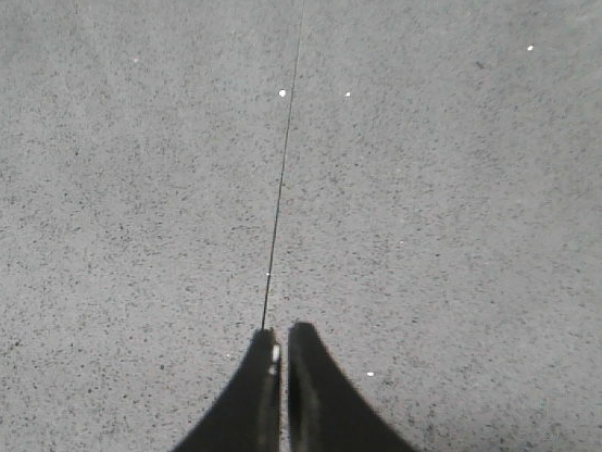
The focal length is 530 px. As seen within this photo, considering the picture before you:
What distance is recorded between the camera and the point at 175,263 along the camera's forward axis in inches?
15.09

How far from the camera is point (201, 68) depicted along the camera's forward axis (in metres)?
0.49

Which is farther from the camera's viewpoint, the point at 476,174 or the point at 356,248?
the point at 476,174

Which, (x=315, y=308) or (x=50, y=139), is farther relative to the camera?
(x=50, y=139)

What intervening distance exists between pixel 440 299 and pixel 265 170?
0.546 feet

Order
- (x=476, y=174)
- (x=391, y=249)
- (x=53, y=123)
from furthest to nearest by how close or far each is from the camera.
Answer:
(x=53, y=123)
(x=476, y=174)
(x=391, y=249)

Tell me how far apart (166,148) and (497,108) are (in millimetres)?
280

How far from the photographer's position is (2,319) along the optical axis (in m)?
0.36

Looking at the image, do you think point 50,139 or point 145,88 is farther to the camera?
point 145,88

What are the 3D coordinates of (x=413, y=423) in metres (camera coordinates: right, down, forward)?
(0.067, 0.117, 0.324)

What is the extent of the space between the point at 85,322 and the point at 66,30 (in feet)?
1.04

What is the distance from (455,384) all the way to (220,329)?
15.3 centimetres

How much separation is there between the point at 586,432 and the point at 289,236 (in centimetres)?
21.9

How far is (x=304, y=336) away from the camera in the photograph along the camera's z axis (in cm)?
10.8

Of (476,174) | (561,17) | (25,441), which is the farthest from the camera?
(561,17)

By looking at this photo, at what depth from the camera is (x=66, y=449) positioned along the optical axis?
0.32 m

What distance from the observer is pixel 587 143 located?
0.44m

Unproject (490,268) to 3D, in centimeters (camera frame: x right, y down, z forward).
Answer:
(13.1, 3.0, 37.9)

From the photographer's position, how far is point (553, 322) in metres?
0.36

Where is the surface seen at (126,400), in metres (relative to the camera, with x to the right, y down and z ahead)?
(-0.109, 0.109, 0.332)

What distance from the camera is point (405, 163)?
43.0cm

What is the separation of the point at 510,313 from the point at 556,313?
0.03 metres

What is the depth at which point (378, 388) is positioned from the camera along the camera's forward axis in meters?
0.34
